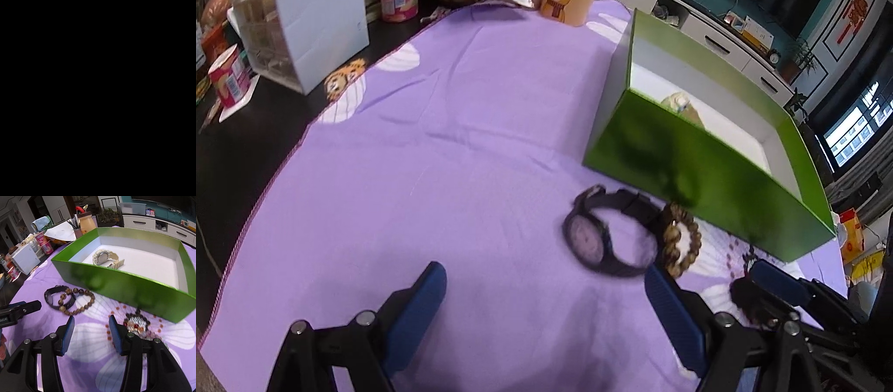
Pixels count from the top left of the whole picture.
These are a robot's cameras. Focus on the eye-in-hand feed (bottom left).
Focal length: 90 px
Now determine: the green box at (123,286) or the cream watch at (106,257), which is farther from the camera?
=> the cream watch
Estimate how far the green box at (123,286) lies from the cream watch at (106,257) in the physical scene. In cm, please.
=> 13.3 centimetres
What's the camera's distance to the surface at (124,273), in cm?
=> 10.5 centimetres
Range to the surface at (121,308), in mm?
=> 159 millimetres
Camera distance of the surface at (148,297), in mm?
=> 113 millimetres
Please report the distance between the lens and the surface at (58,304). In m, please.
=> 0.191 metres
